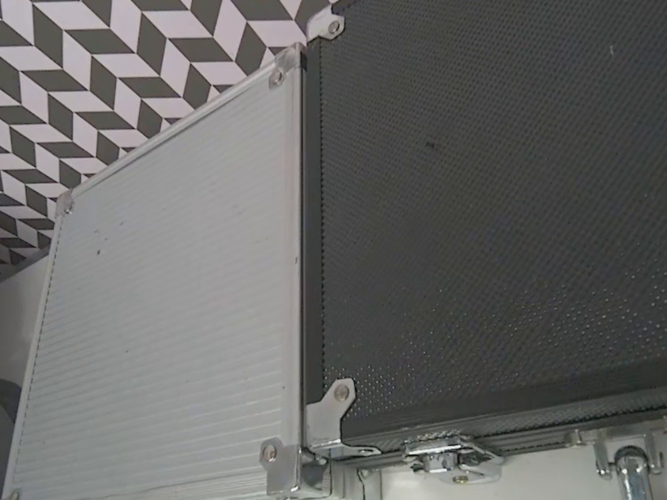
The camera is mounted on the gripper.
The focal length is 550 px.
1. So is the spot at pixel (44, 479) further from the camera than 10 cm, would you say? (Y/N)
Y.
